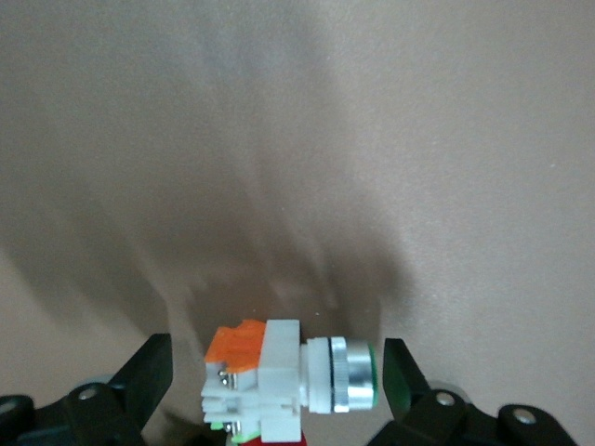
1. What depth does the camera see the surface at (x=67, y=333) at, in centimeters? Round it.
about 15 centimeters
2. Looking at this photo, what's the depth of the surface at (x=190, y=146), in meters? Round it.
about 0.13 meters
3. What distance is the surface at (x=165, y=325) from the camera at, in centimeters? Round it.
about 15 centimeters
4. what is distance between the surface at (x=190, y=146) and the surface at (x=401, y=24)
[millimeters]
about 87 millimeters
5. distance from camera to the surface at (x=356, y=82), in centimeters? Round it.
about 13 centimeters
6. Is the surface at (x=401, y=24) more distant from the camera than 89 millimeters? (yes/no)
yes
